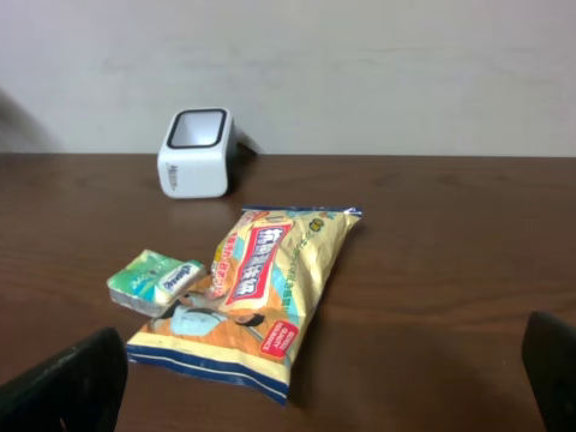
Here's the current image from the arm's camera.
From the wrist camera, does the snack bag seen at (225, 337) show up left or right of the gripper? left
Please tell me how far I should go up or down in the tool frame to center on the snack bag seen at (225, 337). down by 10.7 centimeters
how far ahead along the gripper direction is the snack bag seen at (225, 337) 12.5 centimeters
